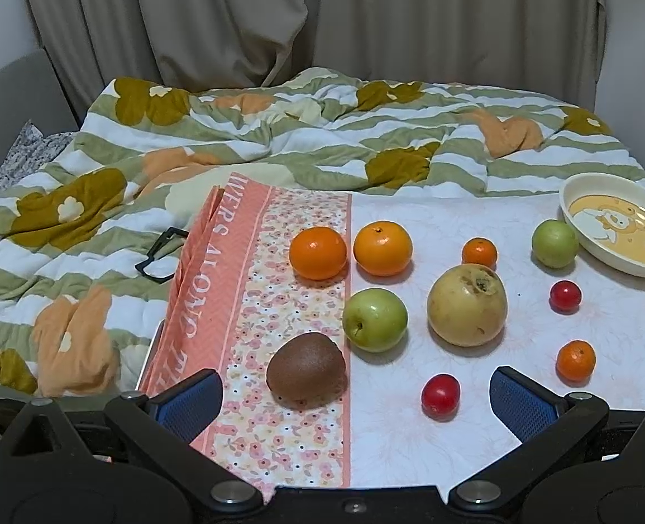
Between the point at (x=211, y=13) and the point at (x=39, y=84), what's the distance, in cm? Approx. 72cm.
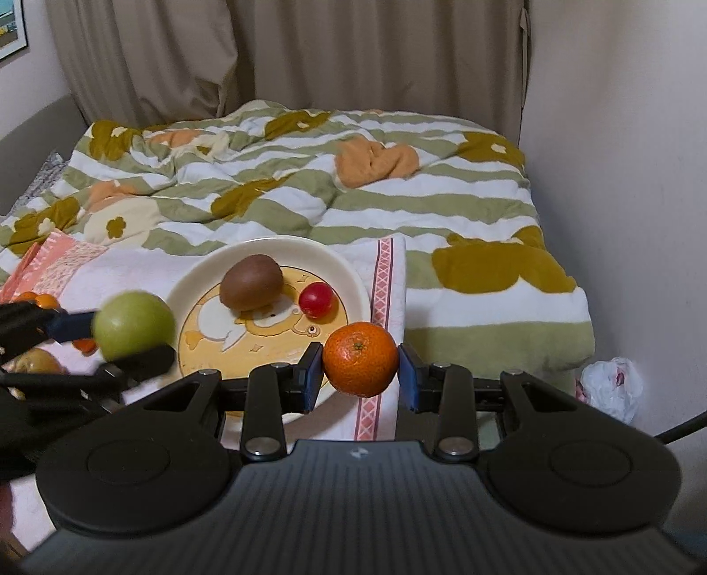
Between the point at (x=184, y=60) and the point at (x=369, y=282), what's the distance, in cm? Approx. 135cm.
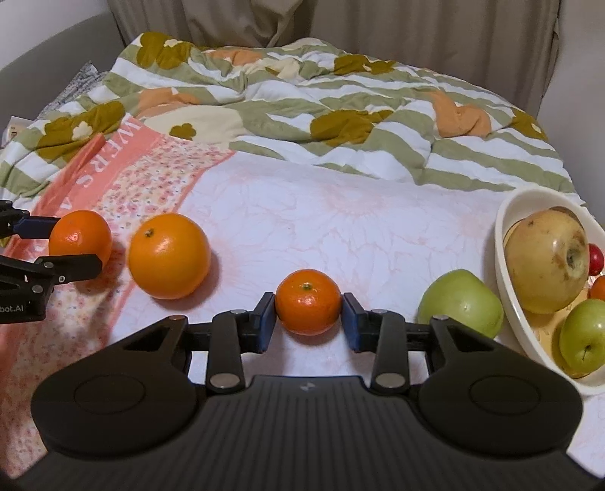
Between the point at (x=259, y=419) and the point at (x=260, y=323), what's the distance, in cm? Approx. 6cm.
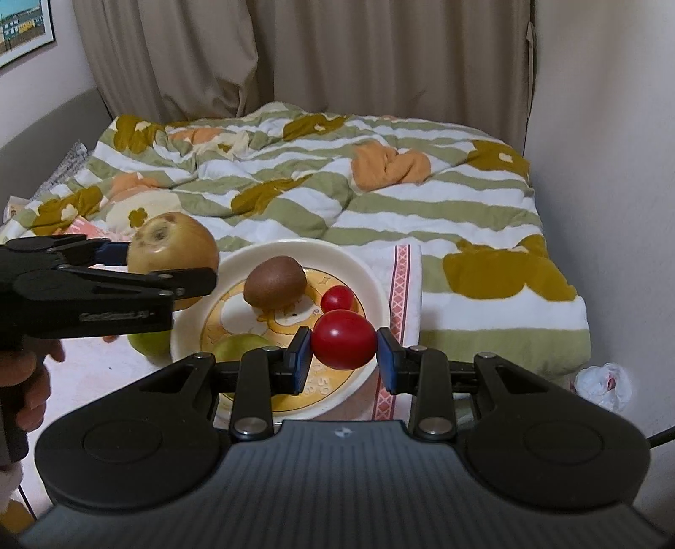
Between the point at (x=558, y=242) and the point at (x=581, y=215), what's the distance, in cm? Approx. 16cm.
